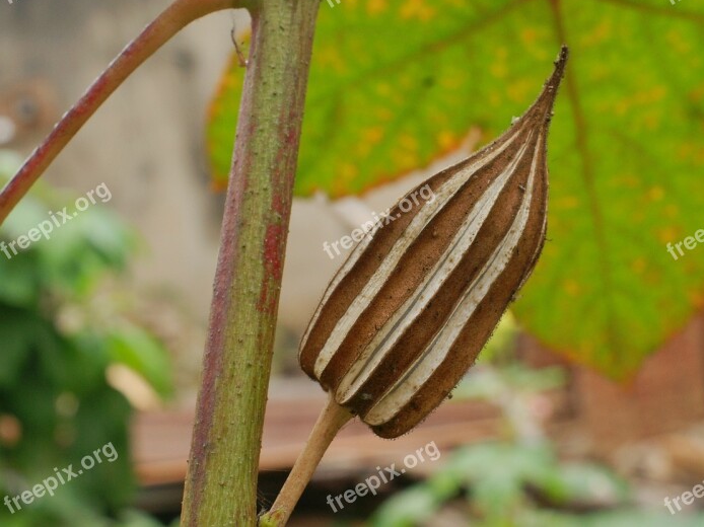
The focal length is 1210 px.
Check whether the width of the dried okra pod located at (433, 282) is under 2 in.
Yes.
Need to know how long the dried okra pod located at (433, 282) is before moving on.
Approx. 3.9 in.
